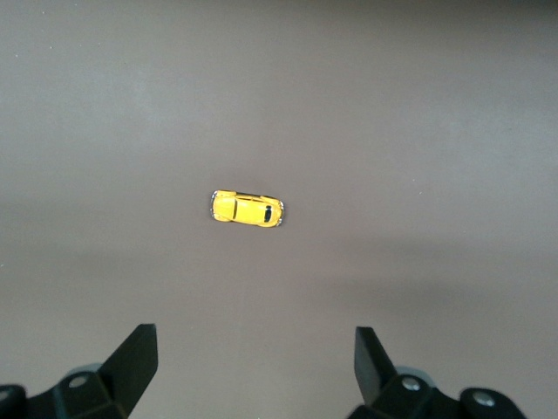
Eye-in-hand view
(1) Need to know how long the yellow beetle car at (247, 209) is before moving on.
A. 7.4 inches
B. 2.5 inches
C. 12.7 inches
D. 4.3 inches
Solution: D. 4.3 inches
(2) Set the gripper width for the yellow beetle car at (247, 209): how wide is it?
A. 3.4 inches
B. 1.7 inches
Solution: B. 1.7 inches
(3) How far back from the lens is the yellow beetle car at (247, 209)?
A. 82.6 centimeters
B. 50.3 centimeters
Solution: B. 50.3 centimeters
